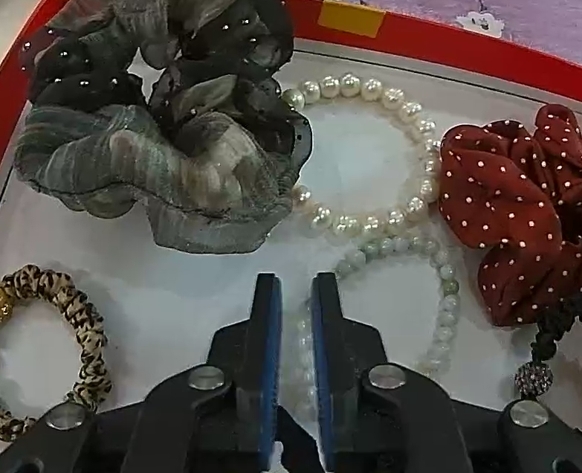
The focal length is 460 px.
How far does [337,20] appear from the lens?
166mm

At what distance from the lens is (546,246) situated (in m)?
0.129

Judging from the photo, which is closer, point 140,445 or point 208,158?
point 140,445

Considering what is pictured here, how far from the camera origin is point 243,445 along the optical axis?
0.240 feet

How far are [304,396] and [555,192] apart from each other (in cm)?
10.6

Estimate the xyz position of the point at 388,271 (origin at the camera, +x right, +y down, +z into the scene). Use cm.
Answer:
(3.3, 1.2, 15.4)

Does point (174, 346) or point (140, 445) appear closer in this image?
point (140, 445)

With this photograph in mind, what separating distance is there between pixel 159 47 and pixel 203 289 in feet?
0.251

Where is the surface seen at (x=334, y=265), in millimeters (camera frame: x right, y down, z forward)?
(15, 10, 153)

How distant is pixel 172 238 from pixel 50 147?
41 mm

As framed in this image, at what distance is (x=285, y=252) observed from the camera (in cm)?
15.3

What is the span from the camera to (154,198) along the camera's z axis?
0.112m

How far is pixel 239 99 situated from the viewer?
0.422 feet

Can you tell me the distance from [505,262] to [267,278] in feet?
0.253

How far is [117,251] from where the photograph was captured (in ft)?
0.481

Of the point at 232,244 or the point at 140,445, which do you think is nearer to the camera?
the point at 140,445

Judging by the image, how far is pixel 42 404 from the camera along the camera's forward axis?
0.421ft

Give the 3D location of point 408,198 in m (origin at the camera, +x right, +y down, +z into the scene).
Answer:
(0.043, -0.013, 0.162)

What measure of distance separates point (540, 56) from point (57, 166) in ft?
0.618

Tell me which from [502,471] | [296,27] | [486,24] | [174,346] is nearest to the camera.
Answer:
[502,471]

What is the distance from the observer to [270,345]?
0.095m

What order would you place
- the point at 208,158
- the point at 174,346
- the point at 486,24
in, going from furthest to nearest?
the point at 486,24 > the point at 174,346 > the point at 208,158

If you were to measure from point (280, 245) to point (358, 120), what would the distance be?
0.194 ft
